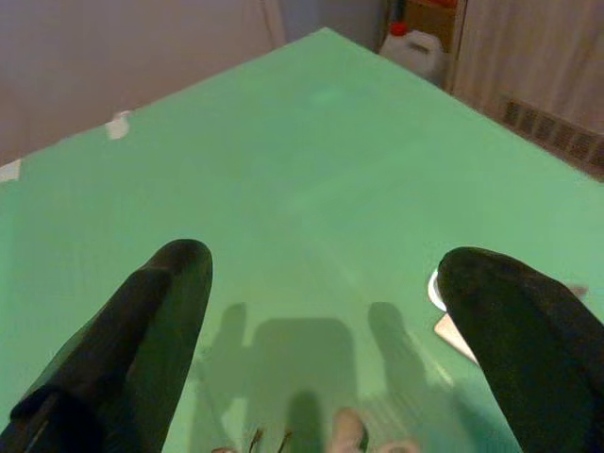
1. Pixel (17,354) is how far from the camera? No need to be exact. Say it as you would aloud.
eight inches
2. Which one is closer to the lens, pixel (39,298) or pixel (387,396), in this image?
pixel (387,396)
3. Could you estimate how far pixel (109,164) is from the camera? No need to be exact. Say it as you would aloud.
thirteen inches
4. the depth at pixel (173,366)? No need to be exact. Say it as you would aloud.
three inches
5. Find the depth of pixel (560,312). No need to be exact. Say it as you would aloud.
three inches
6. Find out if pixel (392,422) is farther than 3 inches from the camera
yes
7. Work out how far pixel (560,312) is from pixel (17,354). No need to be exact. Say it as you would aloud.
ten inches
